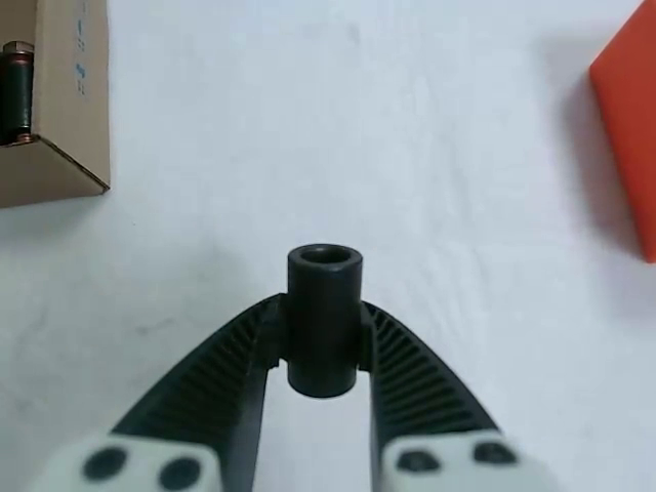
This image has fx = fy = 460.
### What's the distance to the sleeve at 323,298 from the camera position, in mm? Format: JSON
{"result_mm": 121}

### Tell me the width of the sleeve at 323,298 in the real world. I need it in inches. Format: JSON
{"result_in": 0.8}

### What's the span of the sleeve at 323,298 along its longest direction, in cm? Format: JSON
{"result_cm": 4.3}

